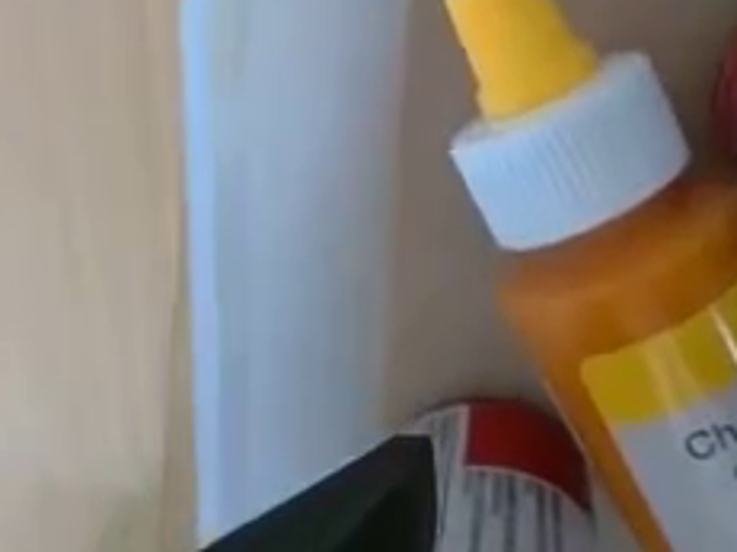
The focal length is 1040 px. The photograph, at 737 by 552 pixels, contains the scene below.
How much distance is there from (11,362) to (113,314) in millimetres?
18

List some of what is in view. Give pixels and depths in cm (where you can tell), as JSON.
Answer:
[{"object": "clear tub", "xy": [253, 221]}, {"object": "small yellow bottle", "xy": [668, 381], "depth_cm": 11.9}]

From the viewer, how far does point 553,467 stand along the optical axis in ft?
0.481

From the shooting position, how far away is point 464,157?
0.402ft

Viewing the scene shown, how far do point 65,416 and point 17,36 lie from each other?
57 mm

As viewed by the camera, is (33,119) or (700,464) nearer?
(700,464)

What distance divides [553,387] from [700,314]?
0.022 m

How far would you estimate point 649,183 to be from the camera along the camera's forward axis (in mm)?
117

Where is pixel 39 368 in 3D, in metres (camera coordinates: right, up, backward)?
(-0.048, -0.014, -0.171)

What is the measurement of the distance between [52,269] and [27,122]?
0.070ft

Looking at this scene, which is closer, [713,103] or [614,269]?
[614,269]

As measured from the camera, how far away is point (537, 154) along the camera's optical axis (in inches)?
4.66

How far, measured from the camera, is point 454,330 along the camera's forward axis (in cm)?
15.9

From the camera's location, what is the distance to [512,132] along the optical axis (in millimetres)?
118

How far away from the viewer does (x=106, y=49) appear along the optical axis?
6.02 inches

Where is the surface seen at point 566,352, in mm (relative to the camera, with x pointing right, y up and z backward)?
(24, -9, -124)

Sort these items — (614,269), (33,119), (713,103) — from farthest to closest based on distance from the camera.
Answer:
1. (33,119)
2. (713,103)
3. (614,269)

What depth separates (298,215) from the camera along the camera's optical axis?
0.156 meters
